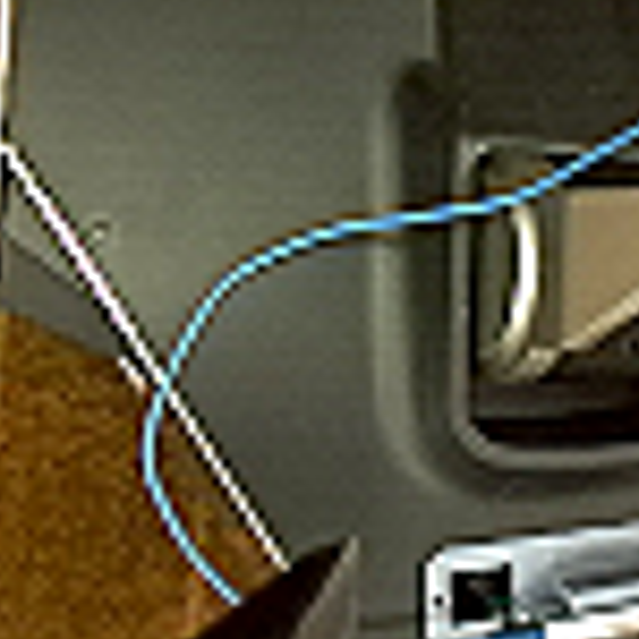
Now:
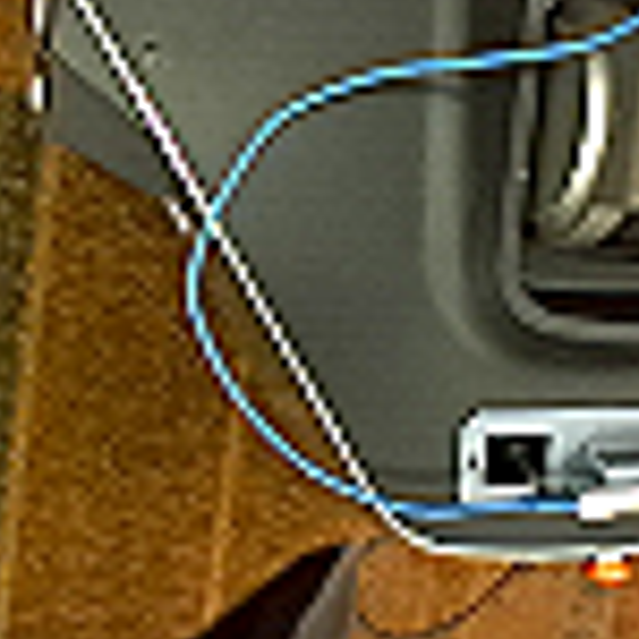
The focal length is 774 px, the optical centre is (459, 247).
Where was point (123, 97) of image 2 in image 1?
[72, 273]
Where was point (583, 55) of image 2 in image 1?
[512, 208]
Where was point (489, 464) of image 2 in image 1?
[455, 602]
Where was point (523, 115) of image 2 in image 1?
[461, 263]
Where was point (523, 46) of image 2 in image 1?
[455, 200]
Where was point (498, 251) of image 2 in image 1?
[446, 388]
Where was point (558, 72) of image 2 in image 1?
[489, 224]
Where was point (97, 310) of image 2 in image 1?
[48, 465]
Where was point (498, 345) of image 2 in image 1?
[454, 481]
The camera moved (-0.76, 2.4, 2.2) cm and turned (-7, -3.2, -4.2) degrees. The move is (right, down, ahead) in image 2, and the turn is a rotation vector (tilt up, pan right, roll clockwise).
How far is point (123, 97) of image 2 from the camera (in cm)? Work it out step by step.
Same point in image 1: (72, 273)
Lens distortion: small
With the camera's turn undone = (72, 273) rotated by (7, 3.2, 4.2) degrees = (125, 153)
Parallax in y = 153 - 97 = 56 px
Pixels from centre = 153 - 247 = -94 px
Depth = (focal length * move down - pixels from centre * move ahead) / parallax = (774 * 2.4 - (-94) * 2.2) / 56 = (1857.6 - (-206.8)) / 56 = 2064.4 / 56 = 36.9 cm
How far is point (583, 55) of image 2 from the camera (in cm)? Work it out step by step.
Same point in image 1: (512, 208)
Lens distortion: small
With the camera's turn undone = (512, 208) rotated by (7, 3.2, 4.2) degrees = (563, 117)
Parallax in y = 117 - 55 = 62 px
Pixels from centre = 117 - 247 = -130 px
Depth = (focal length * move down - pixels from centre * move ahead) / parallax = (774 * 2.4 - (-130) * 2.2) / 62 = (1857.6 - (-286)) / 62 = 2143.6 / 62 = 34.6 cm
